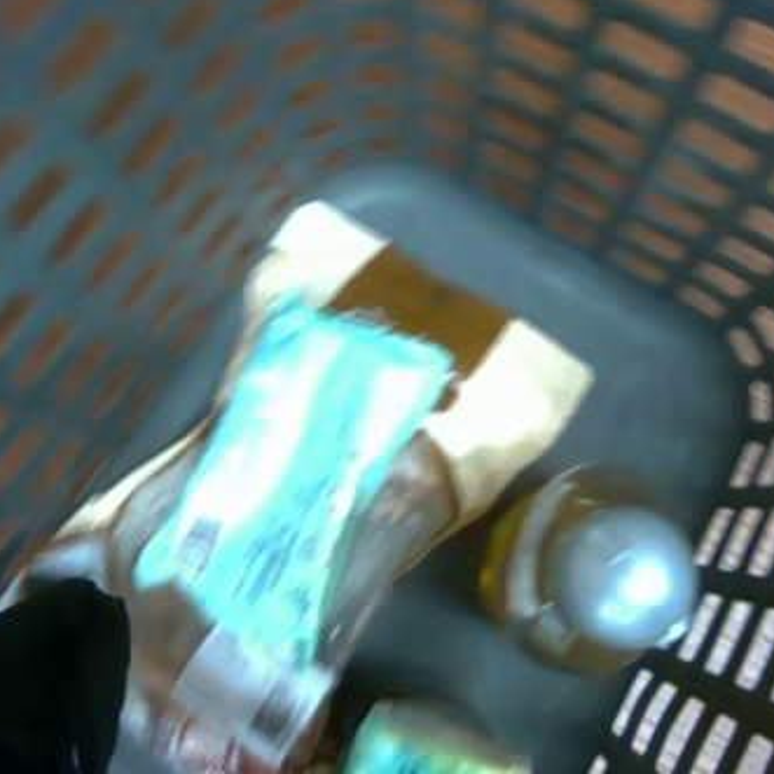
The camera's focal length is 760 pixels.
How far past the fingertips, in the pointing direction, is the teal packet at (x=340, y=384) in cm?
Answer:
17.3
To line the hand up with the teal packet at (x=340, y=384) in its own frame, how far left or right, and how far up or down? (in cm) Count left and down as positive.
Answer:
(+4.7, +5.9)
